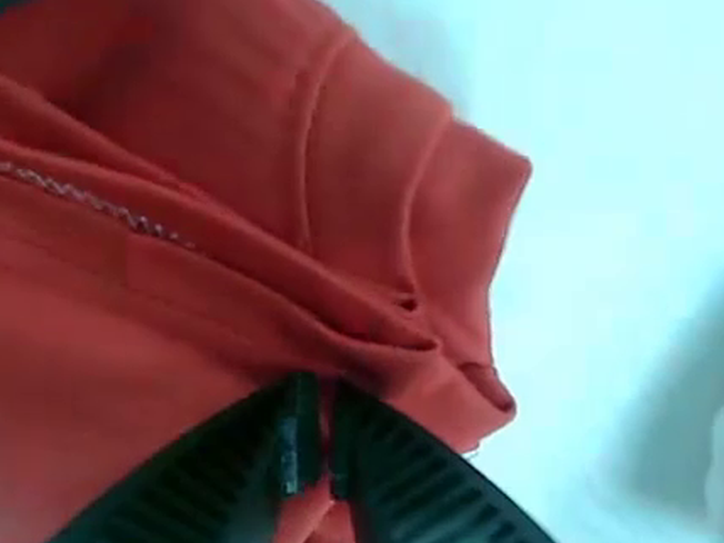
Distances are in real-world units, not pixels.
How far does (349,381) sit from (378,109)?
0.046 meters

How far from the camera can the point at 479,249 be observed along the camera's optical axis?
0.127 m

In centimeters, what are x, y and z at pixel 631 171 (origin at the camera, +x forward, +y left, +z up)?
(14.2, -5.0, 1.8)

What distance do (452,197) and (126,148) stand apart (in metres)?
0.054

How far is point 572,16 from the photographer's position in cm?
13.4

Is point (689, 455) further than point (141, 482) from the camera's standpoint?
Yes

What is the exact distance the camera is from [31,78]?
12.3cm

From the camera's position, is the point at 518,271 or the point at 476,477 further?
the point at 518,271

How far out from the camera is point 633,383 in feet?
0.506

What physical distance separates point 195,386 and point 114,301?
0.020 m

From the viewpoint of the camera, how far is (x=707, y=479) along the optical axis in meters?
0.149

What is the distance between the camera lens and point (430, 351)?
130 mm

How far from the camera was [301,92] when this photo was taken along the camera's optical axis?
11.9cm

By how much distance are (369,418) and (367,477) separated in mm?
16

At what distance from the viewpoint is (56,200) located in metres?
0.124

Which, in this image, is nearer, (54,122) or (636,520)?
(54,122)

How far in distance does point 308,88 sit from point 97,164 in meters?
0.037

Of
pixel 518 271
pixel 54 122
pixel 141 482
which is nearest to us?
pixel 141 482

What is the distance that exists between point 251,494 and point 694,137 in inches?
3.97

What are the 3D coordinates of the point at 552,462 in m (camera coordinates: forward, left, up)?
(0.159, -0.040, -0.040)

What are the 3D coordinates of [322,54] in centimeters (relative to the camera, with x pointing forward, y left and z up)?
(11.8, 0.6, 3.3)

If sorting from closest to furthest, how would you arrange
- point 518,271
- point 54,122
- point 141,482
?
point 141,482
point 54,122
point 518,271

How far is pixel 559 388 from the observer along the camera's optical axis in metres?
0.154
